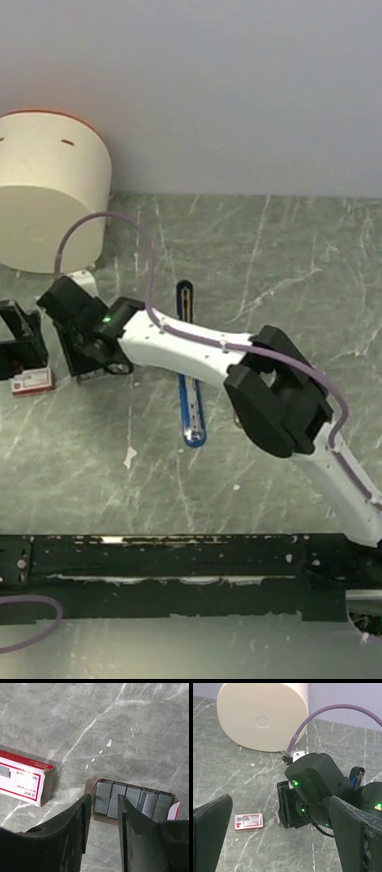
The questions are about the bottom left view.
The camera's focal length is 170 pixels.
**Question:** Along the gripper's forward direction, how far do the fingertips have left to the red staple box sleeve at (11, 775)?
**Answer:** 2.0 cm

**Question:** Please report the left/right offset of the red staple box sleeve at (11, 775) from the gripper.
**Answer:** Left 8.6 cm

